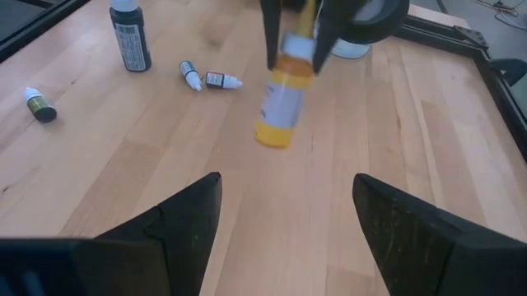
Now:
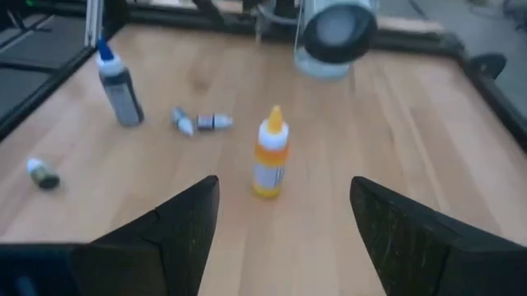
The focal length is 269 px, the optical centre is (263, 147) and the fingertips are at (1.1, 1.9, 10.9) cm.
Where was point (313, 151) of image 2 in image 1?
[319, 130]
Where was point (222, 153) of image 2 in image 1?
[228, 116]
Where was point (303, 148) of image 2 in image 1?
[310, 127]
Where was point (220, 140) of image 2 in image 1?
[227, 101]
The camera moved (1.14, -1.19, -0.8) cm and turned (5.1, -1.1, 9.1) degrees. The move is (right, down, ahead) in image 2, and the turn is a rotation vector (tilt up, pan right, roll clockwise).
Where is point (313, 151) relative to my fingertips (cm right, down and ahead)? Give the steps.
Match in image 1: (319, 130)
Lens distortion: small
Corrected for the turn = (319, 130) rotated by (-5.1, 1.1, -9.1) degrees = (323, 145)
Disparity in x = 323 - 313 = 10 px
Pixels from centre = 323 - 263 = 60 px
Depth = (focal length × move right - pixels from centre × move ahead) / disparity = (269 × 1.14 - 60 × (-0.8)) / 10 = (306.66 - (-48)) / 10 = 354.66 / 10 = 35.5 cm
Right of the camera = (x - centre x) × depth / focal length = (313 - 263) × 35.5 / 269 = 6.6 cm
Down from the camera = (y - centre y) × depth / focal length = (151 - 147) × 35.5 / 269 = 0.5 cm
From the fingertips = (right, down, depth) - fingertips = (6.6, 0.5, 35.5) - (1.1, 1.9, 10.9) = (5.5, -1.4, 24.6) cm
Between the fingers? no
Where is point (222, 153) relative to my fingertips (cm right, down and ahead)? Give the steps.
Match in image 1: (228, 116)
Lens distortion: small
Corrected for the turn = (228, 116) rotated by (-5.1, 1.1, -9.1) degrees = (231, 145)
Disparity in x = 231 - 222 = 9 px, too small to triangulate
Estimated depth ≈ 35.1 cm
Right of the camera = (x - centre x) × depth / focal length = (222 - 263) × 35.1 / 269 = -5.3 cm
Down from the camera = (y - centre y) × depth / focal length = (153 - 147) × 35.1 / 269 = 0.8 cm
From the fingertips = (right, down, depth) - fingertips = (-5.3, 0.8, 35.1) - (1.1, 1.9, 10.9) = (-6.4, -1.1, 24.2) cm
Between the fingers? no
